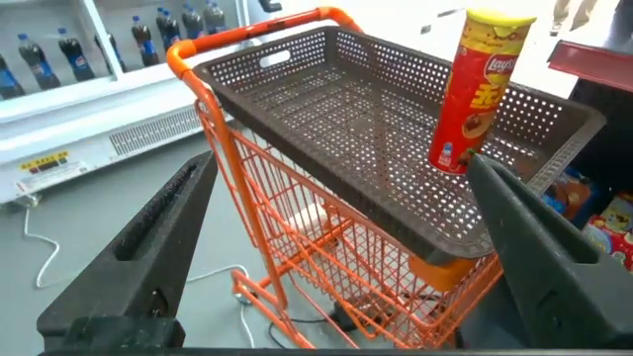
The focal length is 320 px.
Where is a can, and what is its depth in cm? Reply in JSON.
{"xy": [479, 89], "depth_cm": 36.0}
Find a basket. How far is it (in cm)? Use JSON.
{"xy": [287, 54], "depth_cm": 66.2}
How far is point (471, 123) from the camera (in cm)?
39.1
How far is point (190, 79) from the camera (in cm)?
51.5
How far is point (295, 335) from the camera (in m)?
0.902
